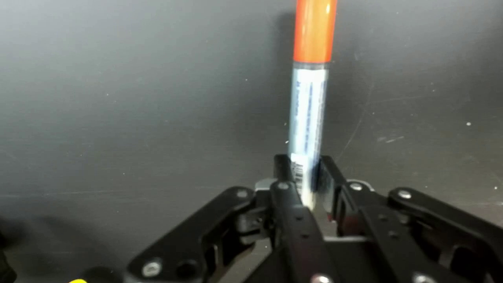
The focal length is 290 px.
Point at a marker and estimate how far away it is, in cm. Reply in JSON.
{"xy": [315, 18], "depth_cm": 13.3}
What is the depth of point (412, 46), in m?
0.174
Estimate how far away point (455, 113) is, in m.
0.190
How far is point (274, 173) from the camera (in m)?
0.153
